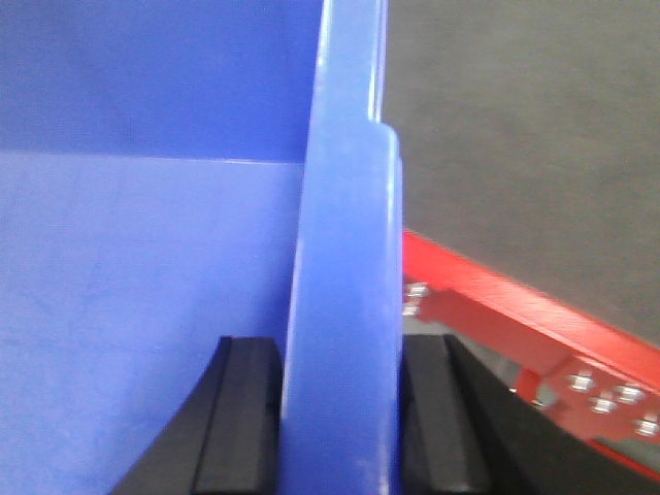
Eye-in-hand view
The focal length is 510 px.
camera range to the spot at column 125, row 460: 24.1 cm
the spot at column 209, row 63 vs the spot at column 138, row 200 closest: the spot at column 209, row 63
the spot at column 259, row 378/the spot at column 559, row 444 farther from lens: the spot at column 259, row 378
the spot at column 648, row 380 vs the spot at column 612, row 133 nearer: the spot at column 648, row 380
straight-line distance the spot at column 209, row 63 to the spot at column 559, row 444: 22.7 cm
